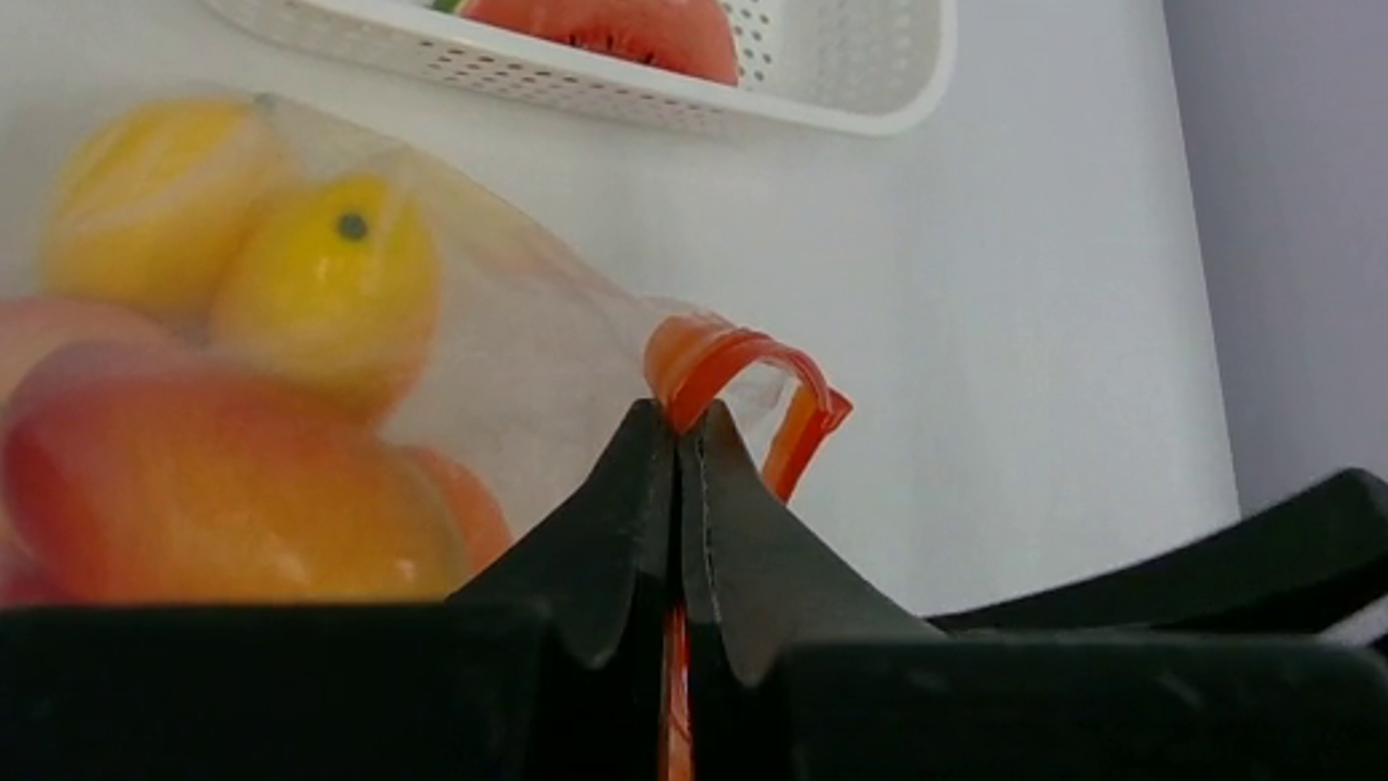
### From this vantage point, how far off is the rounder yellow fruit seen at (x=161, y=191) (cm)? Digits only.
29.8

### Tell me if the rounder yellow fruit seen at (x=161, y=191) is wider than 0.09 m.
no

